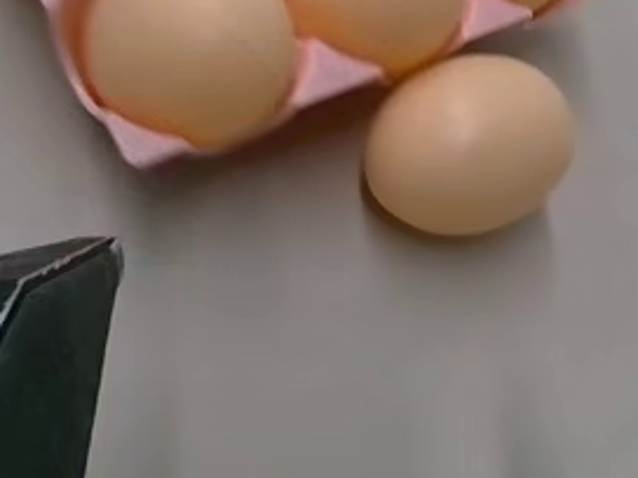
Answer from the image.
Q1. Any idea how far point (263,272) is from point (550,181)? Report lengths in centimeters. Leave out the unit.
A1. 6.4

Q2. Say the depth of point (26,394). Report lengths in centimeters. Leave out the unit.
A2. 7.2

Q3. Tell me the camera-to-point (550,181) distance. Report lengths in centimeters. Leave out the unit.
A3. 19.7

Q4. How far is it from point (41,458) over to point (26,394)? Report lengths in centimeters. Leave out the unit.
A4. 0.6

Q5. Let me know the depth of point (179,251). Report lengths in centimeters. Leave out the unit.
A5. 18.9

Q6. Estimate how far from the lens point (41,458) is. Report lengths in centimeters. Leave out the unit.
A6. 7.5

